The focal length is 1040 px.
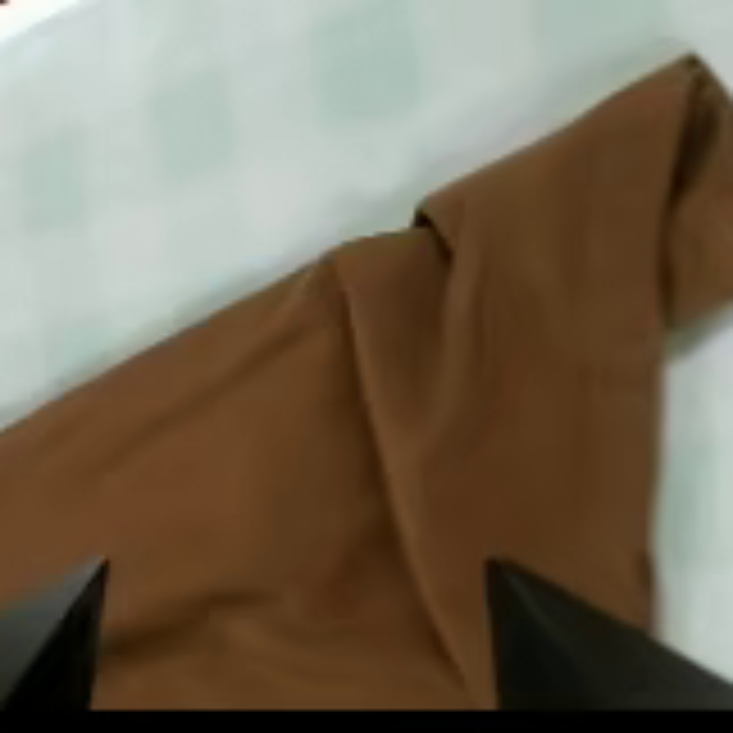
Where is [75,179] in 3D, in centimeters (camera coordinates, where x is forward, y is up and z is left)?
(43.2, 7.9, 12.2)

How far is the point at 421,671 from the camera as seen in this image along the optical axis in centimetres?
34.5

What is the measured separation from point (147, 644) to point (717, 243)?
0.245 m

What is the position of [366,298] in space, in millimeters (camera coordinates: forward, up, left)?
(338, 22, 0)

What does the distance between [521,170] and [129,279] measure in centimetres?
17.4

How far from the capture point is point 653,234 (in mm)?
309

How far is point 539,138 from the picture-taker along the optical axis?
1.084 feet

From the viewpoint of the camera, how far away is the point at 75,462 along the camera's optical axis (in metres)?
0.406

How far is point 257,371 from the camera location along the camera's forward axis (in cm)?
36.7

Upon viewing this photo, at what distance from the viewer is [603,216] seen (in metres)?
0.314

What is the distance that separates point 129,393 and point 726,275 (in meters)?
0.216

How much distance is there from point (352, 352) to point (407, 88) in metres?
0.090

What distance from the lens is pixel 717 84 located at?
0.299m

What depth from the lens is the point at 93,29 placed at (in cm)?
42.3

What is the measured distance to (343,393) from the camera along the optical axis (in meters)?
0.352

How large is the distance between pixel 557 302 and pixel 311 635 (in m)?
0.143

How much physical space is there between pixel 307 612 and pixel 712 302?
168 millimetres

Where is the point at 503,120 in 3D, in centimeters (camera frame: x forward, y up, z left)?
(33.5, 7.8, -4.3)
